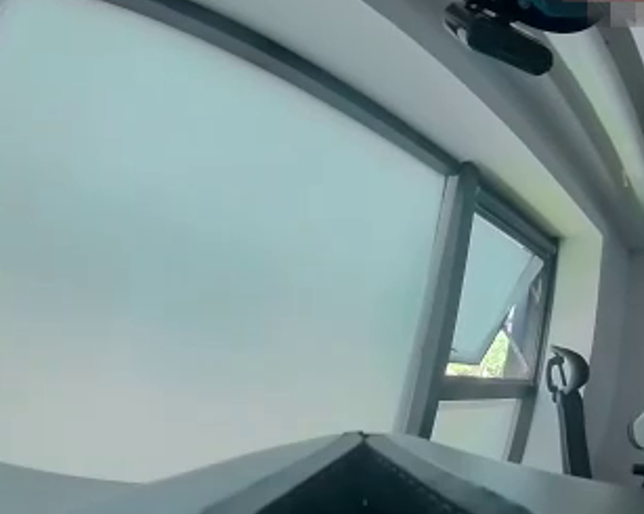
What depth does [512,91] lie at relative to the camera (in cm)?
91.8

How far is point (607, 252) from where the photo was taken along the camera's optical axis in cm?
138.5

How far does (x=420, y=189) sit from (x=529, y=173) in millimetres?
446

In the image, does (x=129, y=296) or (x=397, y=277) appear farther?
(x=397, y=277)

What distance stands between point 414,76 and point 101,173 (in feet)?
2.77

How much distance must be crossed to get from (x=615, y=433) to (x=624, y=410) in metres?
0.19

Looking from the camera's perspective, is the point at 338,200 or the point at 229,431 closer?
the point at 229,431

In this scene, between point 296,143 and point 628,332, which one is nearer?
point 296,143

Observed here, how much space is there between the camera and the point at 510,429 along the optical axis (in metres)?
1.47

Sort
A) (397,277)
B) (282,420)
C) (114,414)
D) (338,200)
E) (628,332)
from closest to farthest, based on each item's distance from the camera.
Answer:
(114,414)
(282,420)
(338,200)
(397,277)
(628,332)

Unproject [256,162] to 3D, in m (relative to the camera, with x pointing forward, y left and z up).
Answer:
(0.877, 0.183, 0.264)

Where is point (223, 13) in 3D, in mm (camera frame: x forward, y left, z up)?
(745, 279, 655)

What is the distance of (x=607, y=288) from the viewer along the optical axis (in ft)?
4.57

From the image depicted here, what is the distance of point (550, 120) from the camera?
3.371 feet

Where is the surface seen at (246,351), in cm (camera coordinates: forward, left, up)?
(83.8, 20.9, -25.4)

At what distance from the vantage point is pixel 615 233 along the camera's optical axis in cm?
157.0

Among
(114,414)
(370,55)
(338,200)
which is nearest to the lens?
(114,414)

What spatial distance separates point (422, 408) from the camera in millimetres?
996

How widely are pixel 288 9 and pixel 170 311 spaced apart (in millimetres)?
802

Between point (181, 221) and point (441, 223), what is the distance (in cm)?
92.0

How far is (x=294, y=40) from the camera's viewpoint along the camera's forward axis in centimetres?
80.3

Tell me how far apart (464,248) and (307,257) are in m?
0.61

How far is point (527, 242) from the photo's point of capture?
1.44 metres
